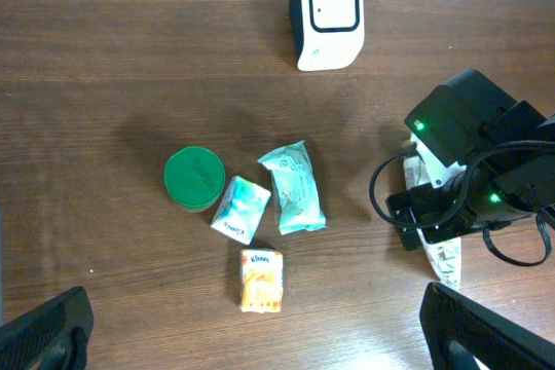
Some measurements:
Operator: Determine the axial distance between the fingertips and the green screw lid.
Robot: ~0.259 meters
Operator: Which way is the green screw lid, left or right of the gripper jaws?
Robot: left
Operator: What is the distance that the fingertips are from the teal packet at (286, 160)?
Robot: ~0.339 meters
